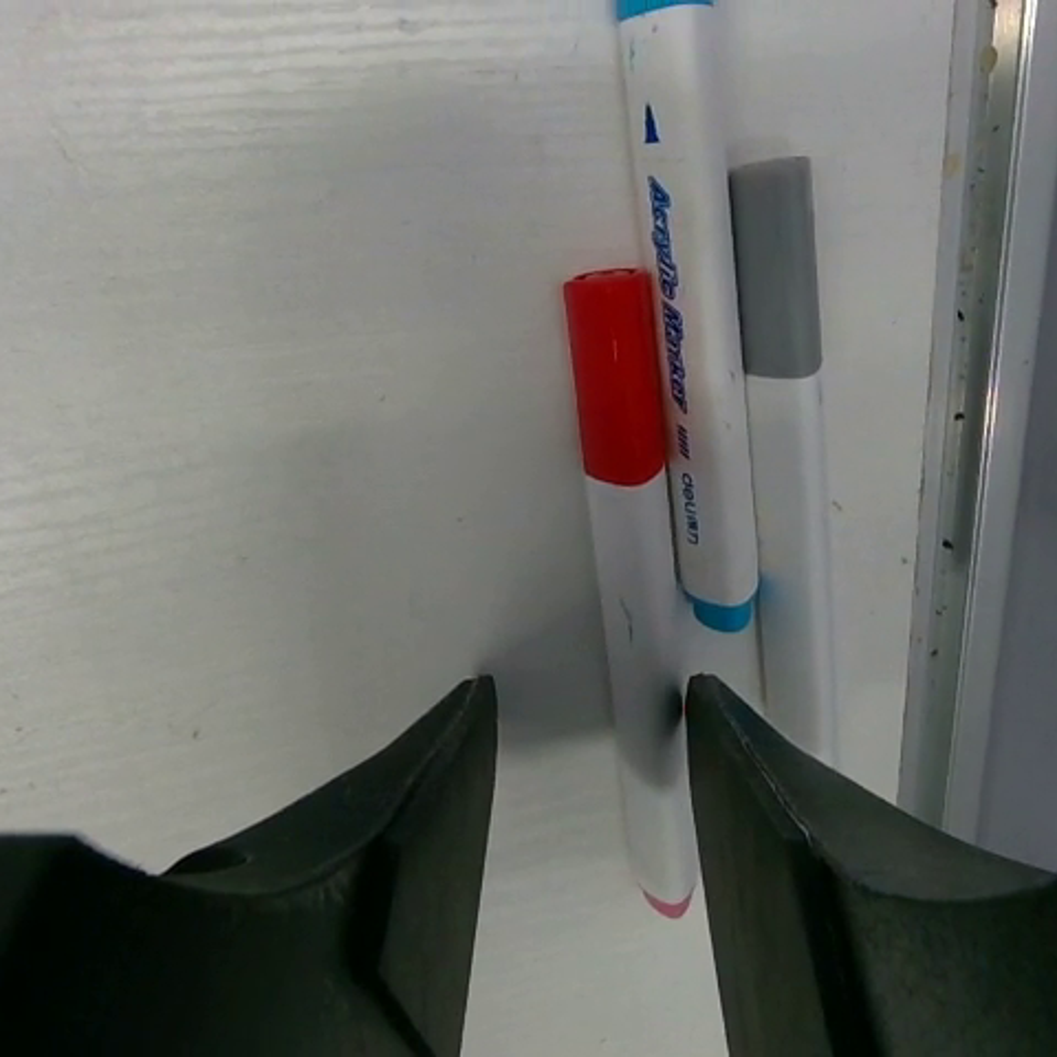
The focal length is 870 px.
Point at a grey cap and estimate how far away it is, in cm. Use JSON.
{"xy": [776, 298], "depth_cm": 12.9}
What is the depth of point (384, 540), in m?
0.137
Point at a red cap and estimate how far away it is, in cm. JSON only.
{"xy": [611, 375], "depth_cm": 12.8}
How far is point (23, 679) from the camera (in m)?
0.132
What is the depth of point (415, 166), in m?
0.117
